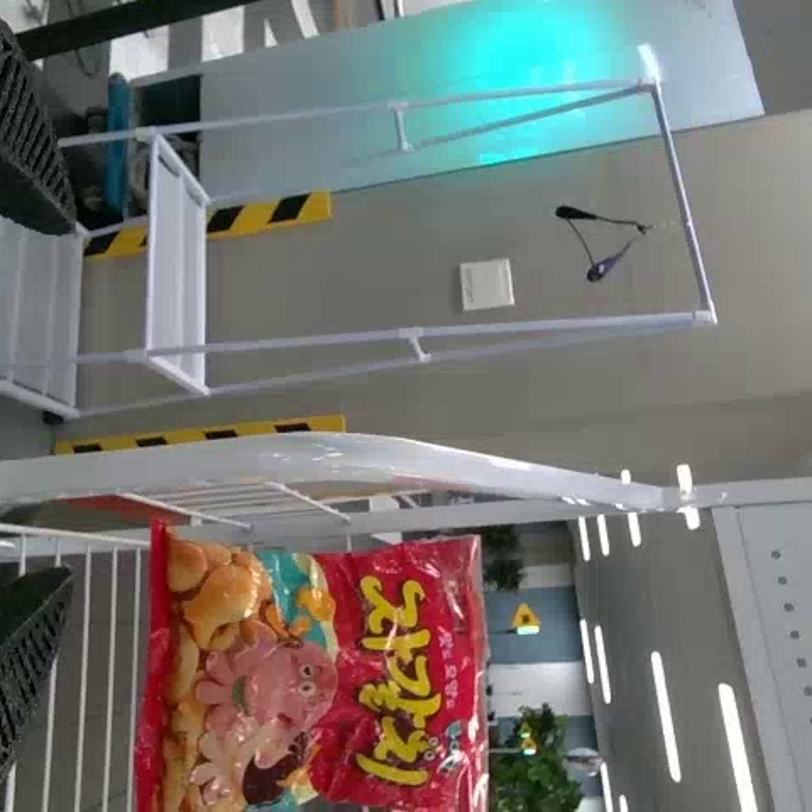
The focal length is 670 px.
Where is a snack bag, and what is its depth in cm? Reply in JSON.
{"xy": [312, 675], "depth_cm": 37.3}
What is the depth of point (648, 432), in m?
1.581
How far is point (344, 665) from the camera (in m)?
0.379
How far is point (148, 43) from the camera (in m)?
2.476
